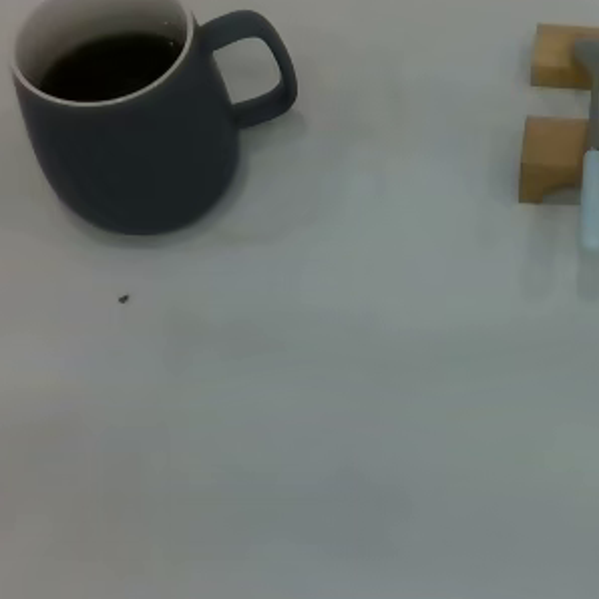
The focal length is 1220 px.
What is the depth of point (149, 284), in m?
0.57
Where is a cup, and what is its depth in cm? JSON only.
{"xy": [139, 163], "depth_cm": 54.6}
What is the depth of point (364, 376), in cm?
54.5
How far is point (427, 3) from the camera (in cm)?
65.8
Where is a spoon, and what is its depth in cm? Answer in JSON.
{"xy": [595, 53], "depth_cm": 61.6}
